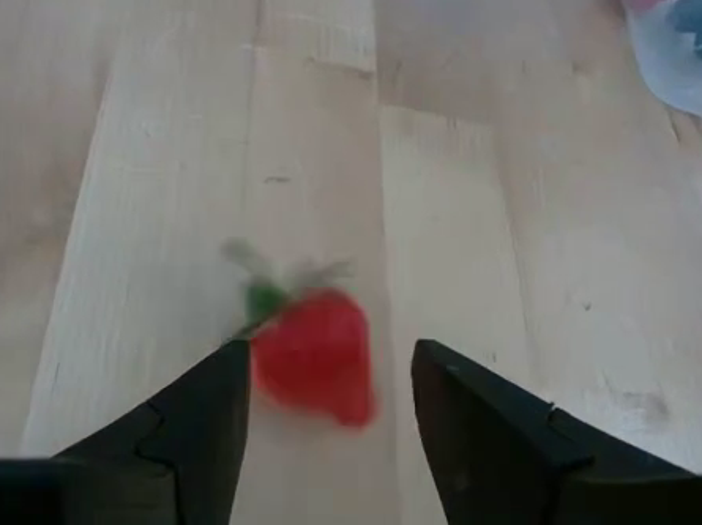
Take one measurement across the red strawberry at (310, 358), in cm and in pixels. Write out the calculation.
True size ≈ 3.1 cm
Opposite edges: (305, 297), (315, 411)
Size in pixels = √((315 − 305)² + (411 − 297)²) = 114 px
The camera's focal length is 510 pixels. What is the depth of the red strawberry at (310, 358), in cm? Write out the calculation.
Distance from the camera = focal length × true size / size in pixels = 510 × 3.1 / 114 = 13.9 cm
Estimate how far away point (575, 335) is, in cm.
16.6
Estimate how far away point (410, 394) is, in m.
0.144
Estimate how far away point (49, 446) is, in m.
0.118
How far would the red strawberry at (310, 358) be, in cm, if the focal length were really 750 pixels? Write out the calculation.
Distance from the camera = focal length × true size / size in pixels = 750 × 3.1 / 114 = 20.4 cm
